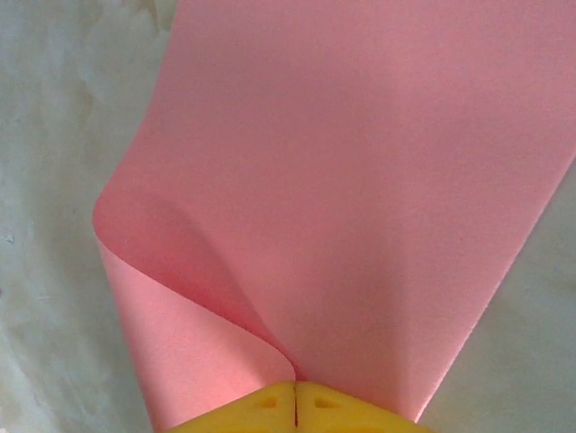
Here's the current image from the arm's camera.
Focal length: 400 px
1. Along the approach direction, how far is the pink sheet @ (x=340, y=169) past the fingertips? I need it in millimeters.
13 mm
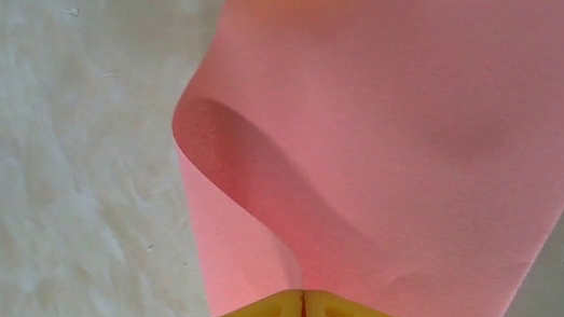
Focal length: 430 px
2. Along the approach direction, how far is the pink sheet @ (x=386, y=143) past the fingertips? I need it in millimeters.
22 mm
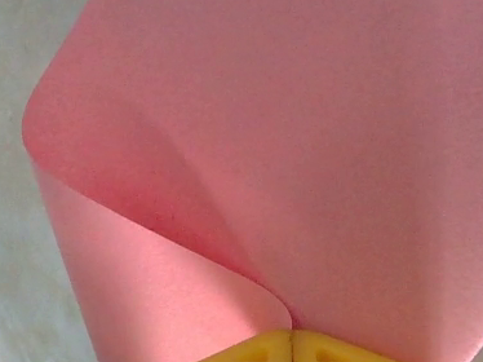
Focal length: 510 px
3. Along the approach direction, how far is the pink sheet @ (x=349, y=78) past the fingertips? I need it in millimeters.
9 mm
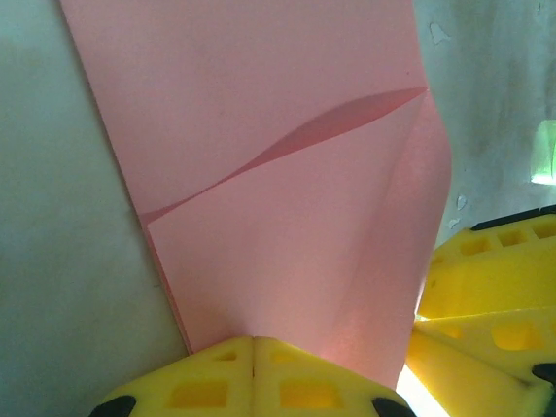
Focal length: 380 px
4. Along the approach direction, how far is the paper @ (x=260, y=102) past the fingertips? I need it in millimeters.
21 mm
